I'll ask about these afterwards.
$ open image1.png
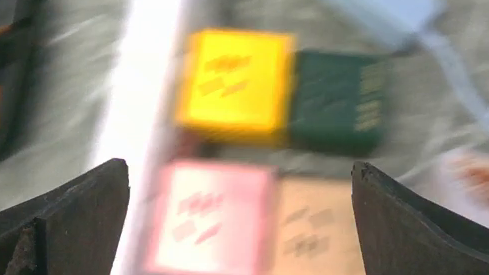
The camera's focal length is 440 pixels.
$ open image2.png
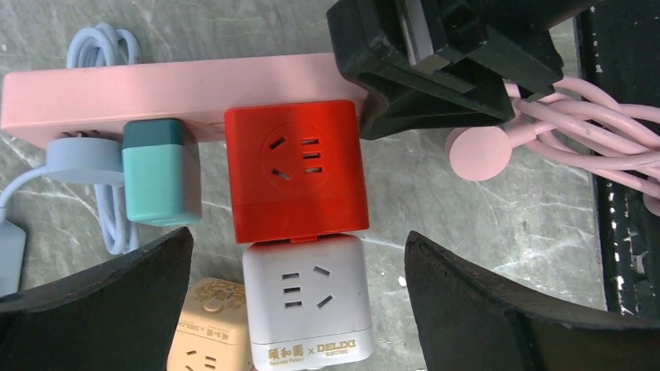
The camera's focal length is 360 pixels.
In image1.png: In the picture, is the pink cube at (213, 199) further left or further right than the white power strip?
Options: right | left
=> right
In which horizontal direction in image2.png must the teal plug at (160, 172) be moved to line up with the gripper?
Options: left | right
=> right
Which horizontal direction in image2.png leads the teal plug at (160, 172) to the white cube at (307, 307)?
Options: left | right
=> right
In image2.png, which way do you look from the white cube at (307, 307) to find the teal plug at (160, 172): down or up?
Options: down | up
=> up
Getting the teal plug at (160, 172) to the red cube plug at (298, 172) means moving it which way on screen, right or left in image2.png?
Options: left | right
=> right
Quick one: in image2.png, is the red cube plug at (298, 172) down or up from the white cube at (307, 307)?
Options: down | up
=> up
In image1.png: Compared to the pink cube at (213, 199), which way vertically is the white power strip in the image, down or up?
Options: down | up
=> up
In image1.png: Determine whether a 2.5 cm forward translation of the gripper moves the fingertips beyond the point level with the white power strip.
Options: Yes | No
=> No
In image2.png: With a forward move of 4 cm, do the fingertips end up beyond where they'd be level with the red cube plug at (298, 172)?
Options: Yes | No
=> Yes
